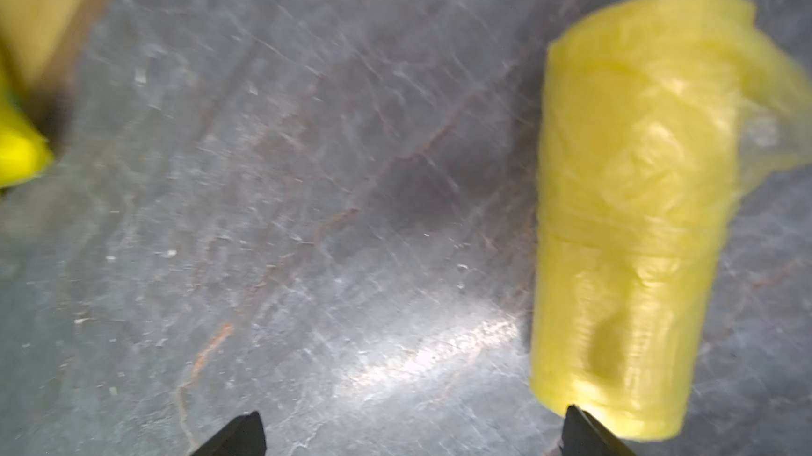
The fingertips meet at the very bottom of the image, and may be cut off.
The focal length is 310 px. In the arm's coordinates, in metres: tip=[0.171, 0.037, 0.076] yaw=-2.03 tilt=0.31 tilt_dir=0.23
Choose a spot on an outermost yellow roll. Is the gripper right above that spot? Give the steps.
Outermost yellow roll: pixel (682, 108)
Going straight down, the gripper lands at: (438, 330)
Gap right in the image ≈ 0.072 m
Gap up in the image ≈ 0.090 m
Image right, in the arm's axes = (cos(yaw), sin(yaw)) = (cos(-2.03), sin(-2.03)) = (-0.443, -0.896)
Image up, in the arm's axes = (-sin(yaw), cos(yaw)) = (0.896, -0.443)
Move = gap right × image right + gap up × image up = 0.072 × (-0.443, -0.896) + 0.090 × (0.896, -0.443) = (0.049, -0.104) m
Goal = tip + move = (0.171, 0.037) + (0.049, -0.104) = (0.220, -0.067) m
Distance to move = √(0.049² + (-0.104)²) = 0.115 m
Lined up (within 0.02 m)? 0.115 ≥ 0.02, so no
